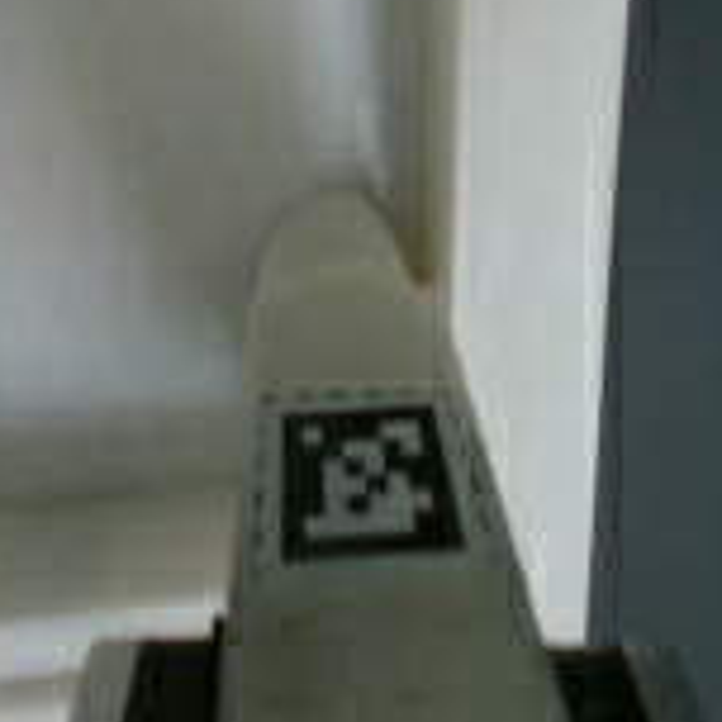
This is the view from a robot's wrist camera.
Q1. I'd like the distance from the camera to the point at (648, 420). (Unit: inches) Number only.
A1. 6.9

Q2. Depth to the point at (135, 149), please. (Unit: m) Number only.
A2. 0.144

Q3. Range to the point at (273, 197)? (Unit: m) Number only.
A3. 0.149

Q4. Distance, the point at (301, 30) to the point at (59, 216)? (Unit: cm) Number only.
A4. 5.2

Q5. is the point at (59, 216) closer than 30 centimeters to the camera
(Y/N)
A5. Y.

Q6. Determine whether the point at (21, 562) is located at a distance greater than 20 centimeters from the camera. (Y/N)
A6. N.

